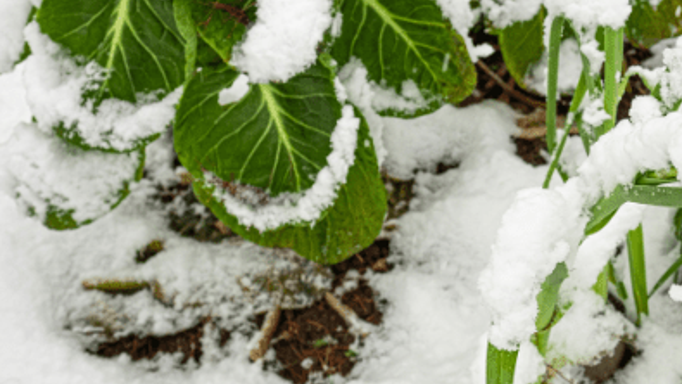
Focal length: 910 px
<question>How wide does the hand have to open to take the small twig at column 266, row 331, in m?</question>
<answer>My estimate is 0.011 metres.</answer>
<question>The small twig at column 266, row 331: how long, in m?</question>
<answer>0.060 metres or so.</answer>
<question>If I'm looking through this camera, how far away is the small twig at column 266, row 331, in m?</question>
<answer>I'd estimate 0.772 metres.</answer>
